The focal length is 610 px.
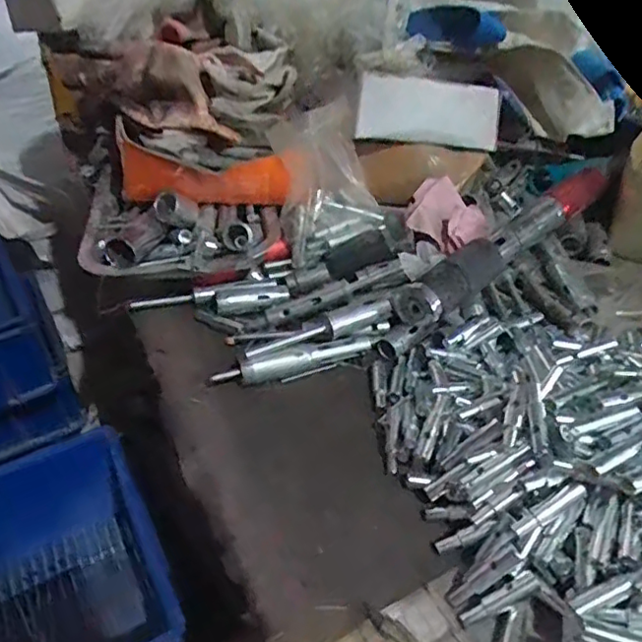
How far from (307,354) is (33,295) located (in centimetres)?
80.7

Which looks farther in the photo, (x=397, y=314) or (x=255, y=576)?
(x=397, y=314)

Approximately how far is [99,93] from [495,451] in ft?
1.570

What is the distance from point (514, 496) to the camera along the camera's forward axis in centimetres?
38.5

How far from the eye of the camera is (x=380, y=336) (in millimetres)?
540

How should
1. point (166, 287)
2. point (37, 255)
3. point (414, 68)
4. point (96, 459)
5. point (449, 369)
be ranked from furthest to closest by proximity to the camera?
point (37, 255), point (96, 459), point (414, 68), point (166, 287), point (449, 369)

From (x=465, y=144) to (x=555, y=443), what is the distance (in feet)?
1.199

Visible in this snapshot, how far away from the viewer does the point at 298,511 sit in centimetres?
41.4

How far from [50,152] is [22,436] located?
44.8 cm

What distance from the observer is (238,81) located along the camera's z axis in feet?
1.906

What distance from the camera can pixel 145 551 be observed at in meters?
0.560

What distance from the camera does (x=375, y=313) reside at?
53.1cm

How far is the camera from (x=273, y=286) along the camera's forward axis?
1.880ft

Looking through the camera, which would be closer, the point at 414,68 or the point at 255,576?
the point at 255,576

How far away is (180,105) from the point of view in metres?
0.562

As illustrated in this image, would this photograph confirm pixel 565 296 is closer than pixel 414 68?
Yes

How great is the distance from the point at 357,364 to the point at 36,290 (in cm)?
79.7

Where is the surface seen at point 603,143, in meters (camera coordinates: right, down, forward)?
(0.347, -0.219, 0.747)

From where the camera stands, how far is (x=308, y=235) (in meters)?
0.583

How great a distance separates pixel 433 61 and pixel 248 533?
0.514 m

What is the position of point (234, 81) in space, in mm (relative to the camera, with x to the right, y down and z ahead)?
(-85, -238, 601)

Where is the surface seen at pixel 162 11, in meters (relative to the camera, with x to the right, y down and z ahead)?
(-0.168, -0.329, 0.643)

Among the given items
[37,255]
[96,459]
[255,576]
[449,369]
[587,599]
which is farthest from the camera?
[37,255]
